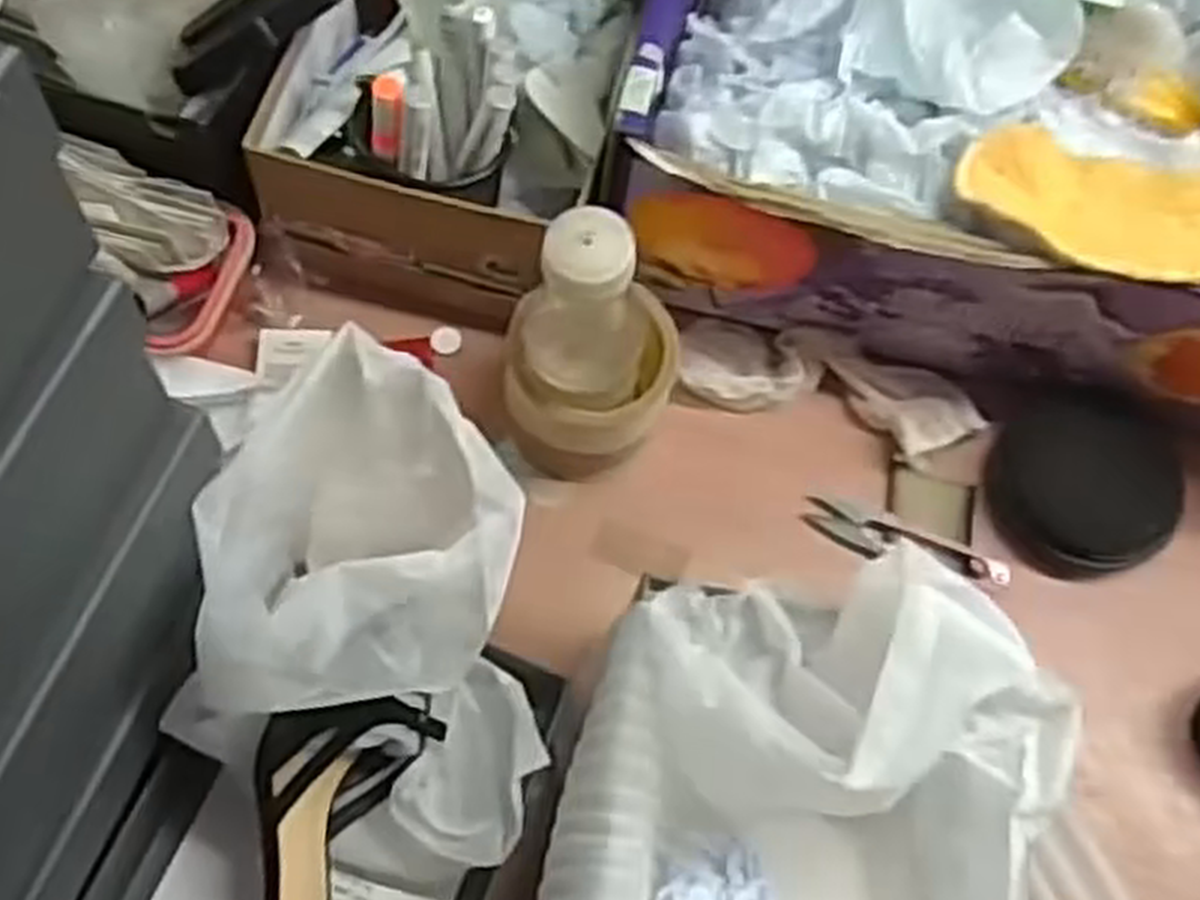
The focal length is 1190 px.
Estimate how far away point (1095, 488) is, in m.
0.613
